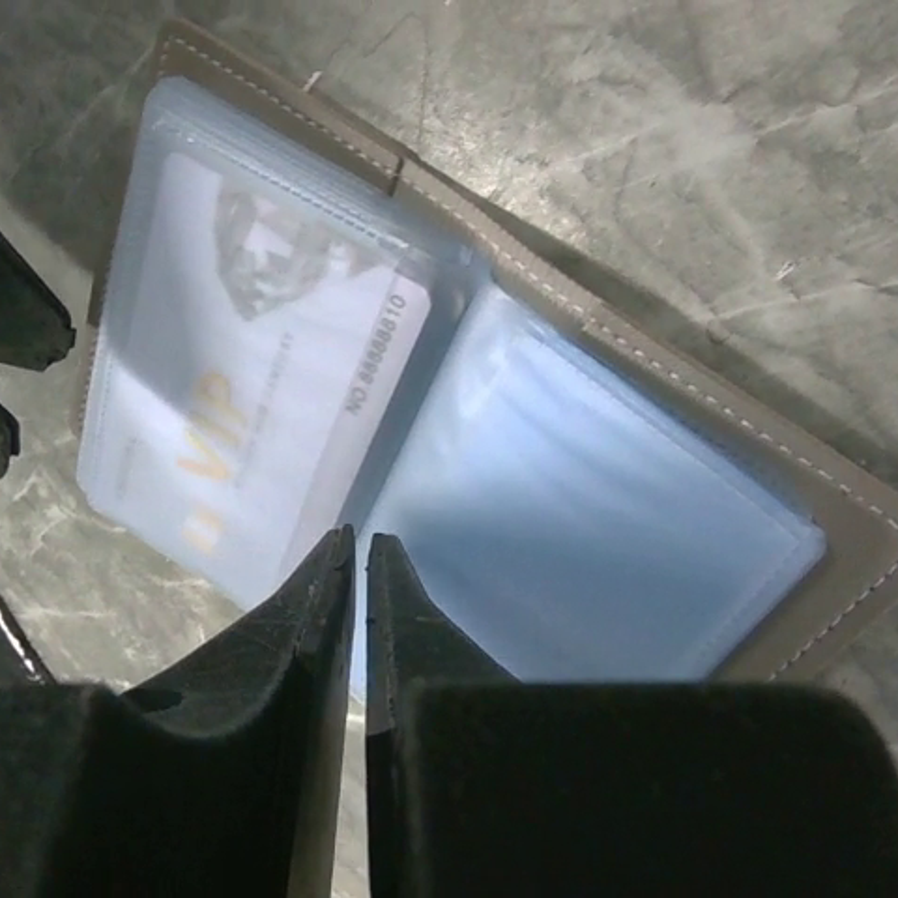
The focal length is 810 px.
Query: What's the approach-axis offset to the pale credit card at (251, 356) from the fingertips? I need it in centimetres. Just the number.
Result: 2.8
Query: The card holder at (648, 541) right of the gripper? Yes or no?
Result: yes
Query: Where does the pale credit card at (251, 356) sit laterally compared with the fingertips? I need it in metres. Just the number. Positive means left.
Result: 0.020
